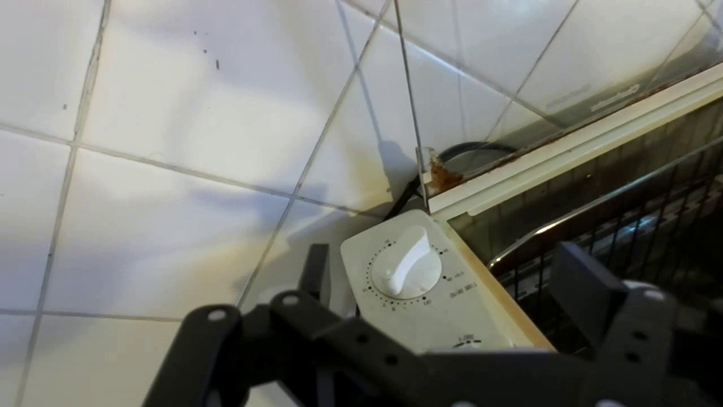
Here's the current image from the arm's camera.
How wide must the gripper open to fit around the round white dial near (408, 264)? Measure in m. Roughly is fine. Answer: Approximately 0.04 m.
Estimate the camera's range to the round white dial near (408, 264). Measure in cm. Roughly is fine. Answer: Roughly 23 cm from the viewpoint.
